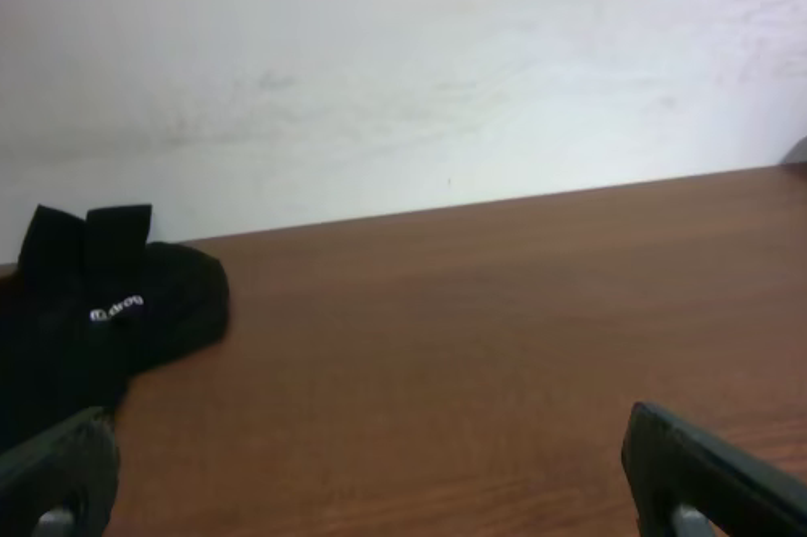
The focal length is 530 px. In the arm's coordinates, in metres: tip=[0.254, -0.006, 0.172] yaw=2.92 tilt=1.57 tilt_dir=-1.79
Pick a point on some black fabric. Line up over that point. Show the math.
Black fabric: pixel (20, 350)
Going straight down, the gripper lands: below the image
Offset right in the image ≈ -0.311 m
Offset up in the image ≈ 0.275 m
Image right, in the arm's axes = (cos(yaw), sin(yaw)) = (cos(2.92), sin(2.92)) = (-0.976, 0.220)
Image up, in the arm's axes = (-sin(yaw), cos(yaw)) = (-0.220, -0.976)
Move = offset right * image right + offset up * image up = -0.311 * (-0.976, 0.220) + 0.275 * (-0.220, -0.976) = (0.243, -0.337) m
New position = tip + move = (0.254, -0.006) + (0.243, -0.337) = (0.497, -0.343) m
Length of the move = sqrt(0.243^2 + (-0.337)^2) = 0.415 m
Lined up already (within 0.02 m)? 0.415 >= 0.02, so no
